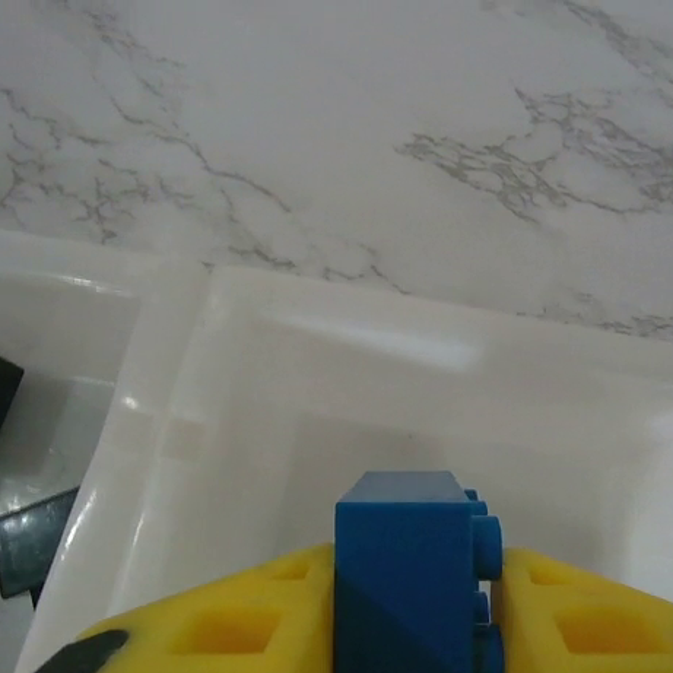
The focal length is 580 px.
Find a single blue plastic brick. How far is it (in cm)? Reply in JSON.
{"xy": [406, 570], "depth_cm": 7.9}
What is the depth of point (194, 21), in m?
0.234
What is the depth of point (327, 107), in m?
0.224
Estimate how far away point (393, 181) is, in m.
0.214
